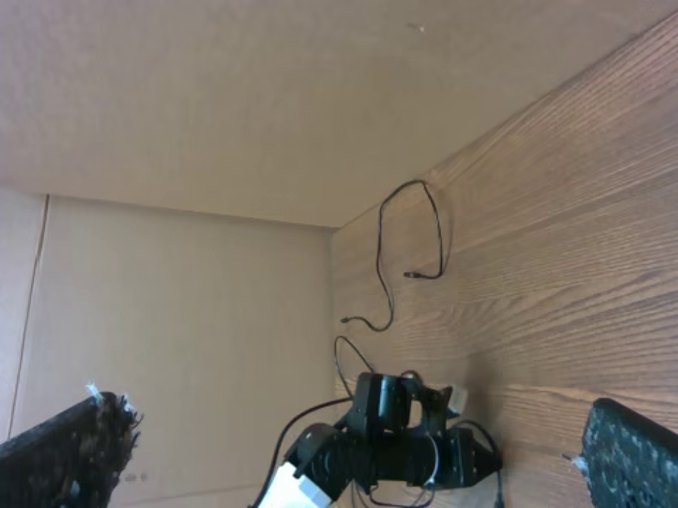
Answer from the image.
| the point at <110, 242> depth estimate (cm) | 103.7 |
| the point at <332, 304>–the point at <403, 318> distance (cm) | 35.4 |
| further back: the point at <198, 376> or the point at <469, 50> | point at <198, 376> |
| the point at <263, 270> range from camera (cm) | 116.1 |
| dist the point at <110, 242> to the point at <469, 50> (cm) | 86.2 |
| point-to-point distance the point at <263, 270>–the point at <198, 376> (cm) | 28.9 |
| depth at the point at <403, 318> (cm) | 88.6 |
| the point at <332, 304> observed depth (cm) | 121.0 |
